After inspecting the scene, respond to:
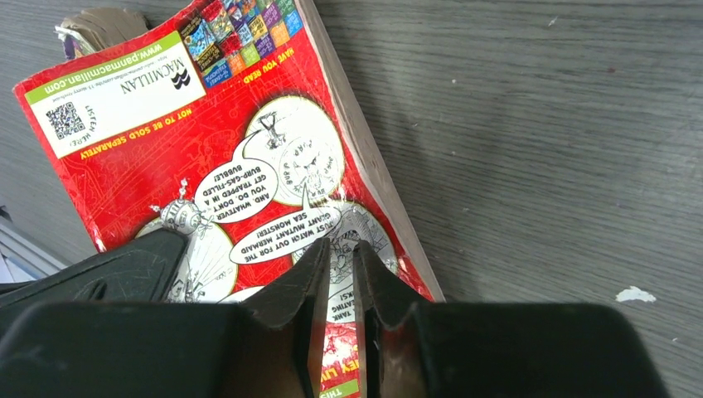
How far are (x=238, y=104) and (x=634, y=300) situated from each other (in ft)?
0.54

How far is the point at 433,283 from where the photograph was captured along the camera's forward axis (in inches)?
5.93

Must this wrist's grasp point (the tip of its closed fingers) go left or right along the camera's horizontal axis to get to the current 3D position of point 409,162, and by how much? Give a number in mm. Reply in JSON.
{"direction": "right", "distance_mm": 28}

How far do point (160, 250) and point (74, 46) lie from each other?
109mm

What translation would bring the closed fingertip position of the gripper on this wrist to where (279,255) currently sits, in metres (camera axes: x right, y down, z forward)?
(-0.026, 0.004, 0.004)

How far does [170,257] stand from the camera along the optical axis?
0.499 ft

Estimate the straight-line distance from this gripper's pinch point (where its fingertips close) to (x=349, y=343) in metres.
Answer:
0.05

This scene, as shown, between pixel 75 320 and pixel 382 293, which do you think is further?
pixel 382 293

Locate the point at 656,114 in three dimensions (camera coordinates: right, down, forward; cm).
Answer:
(9.0, -2.6, 10.3)

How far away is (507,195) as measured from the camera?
0.13 m

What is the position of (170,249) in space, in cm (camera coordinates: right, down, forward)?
(-7.5, 2.0, 15.2)

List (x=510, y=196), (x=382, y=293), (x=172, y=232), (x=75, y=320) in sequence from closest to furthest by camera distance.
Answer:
(x=75, y=320), (x=382, y=293), (x=510, y=196), (x=172, y=232)

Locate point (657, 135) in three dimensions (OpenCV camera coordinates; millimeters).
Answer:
(91, -20, 104)

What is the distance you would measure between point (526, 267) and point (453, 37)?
0.295 feet

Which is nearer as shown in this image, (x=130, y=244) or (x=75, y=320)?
(x=75, y=320)

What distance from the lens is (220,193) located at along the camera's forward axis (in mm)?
152

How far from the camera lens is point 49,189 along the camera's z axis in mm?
346

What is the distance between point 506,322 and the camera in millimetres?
33

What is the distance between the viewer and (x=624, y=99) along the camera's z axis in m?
0.10

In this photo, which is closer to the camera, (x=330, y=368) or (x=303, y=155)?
(x=303, y=155)

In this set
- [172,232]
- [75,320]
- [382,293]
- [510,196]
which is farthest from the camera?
[172,232]

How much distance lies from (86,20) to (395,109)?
149mm

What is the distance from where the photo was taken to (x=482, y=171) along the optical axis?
133 millimetres

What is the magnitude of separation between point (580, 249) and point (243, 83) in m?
0.14

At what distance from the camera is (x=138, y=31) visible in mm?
178

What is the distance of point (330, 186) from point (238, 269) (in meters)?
0.06

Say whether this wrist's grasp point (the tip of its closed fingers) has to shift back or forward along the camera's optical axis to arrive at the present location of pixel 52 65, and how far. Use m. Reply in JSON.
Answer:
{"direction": "forward", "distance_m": 0.106}
